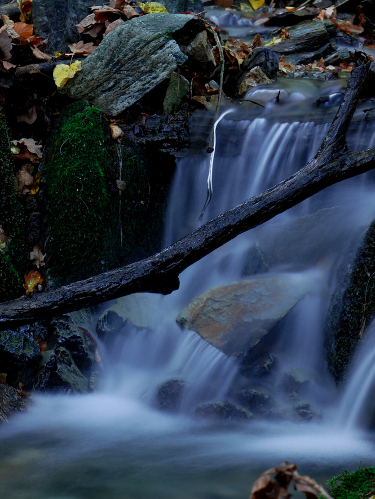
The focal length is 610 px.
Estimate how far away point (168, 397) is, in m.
4.04
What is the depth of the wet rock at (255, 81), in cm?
594.1
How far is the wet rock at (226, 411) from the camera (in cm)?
380.5
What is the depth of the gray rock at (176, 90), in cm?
522.3
